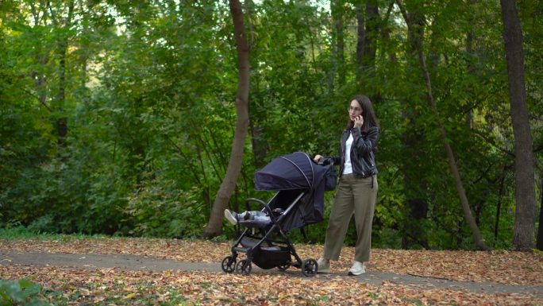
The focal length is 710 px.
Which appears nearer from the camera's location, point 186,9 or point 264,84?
point 186,9

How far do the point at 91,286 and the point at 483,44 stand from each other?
12773 millimetres

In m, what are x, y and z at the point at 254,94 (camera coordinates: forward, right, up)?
(17.58, -0.42, 1.43)

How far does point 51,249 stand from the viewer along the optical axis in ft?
36.0

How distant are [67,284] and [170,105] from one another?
11.0 m

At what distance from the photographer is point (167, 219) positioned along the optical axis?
16.1 meters

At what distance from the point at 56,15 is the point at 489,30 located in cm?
1362

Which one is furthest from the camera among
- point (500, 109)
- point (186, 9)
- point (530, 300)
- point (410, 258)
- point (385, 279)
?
point (500, 109)

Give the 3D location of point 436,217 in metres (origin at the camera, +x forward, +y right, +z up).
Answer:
(18.86, 4.35, -1.70)

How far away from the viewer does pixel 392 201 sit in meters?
17.4

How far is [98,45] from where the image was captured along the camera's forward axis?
19703mm

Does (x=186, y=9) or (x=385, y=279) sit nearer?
(x=385, y=279)

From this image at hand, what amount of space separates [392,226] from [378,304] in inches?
472

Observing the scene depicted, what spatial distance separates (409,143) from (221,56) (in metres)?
4.93

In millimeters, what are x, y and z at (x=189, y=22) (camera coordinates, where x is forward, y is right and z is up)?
(14914, -1715, 2718)

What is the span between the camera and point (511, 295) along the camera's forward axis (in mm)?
7375

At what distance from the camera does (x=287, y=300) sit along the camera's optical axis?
6.25 m

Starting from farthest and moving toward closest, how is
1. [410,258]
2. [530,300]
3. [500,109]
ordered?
[500,109], [410,258], [530,300]

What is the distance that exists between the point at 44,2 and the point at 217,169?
7729mm

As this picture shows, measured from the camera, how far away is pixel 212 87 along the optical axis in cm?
1723

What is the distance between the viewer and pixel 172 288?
21.5 ft

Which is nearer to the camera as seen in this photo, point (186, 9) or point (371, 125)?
point (371, 125)

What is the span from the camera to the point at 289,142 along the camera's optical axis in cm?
1748
